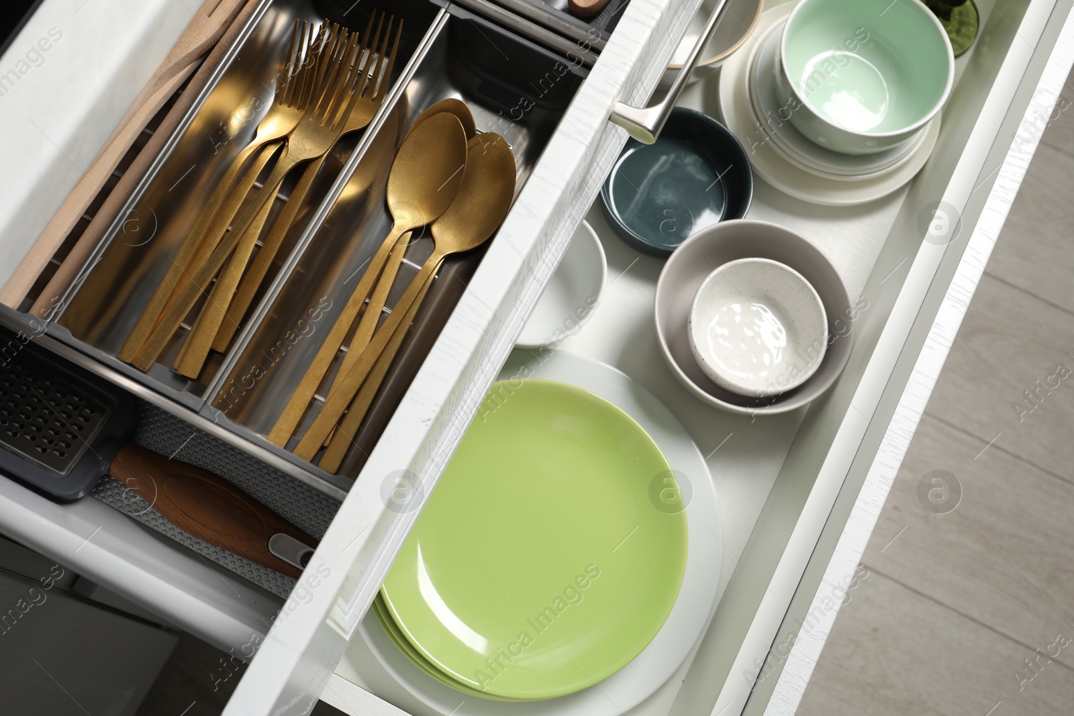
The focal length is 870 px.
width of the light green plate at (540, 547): 195 mm.
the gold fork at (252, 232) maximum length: 234 mm.
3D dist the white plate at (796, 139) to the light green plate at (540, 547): 314 mm.
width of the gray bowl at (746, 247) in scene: 131 mm.
